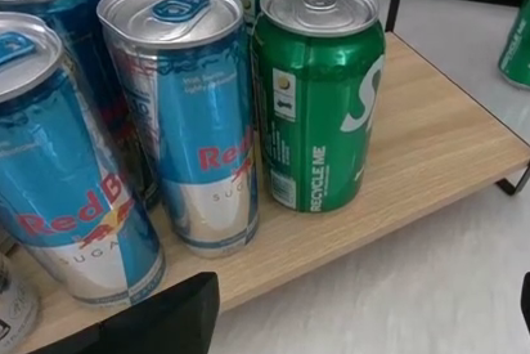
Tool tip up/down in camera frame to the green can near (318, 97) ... Up.
